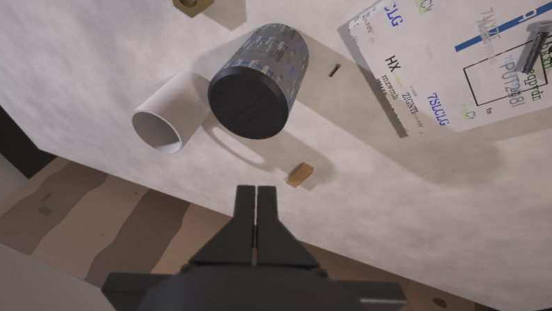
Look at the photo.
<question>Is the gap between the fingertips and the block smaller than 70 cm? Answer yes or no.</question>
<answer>Yes</answer>
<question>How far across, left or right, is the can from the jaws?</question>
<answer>0.1 cm right</answer>
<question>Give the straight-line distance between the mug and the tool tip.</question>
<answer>20.4 cm</answer>
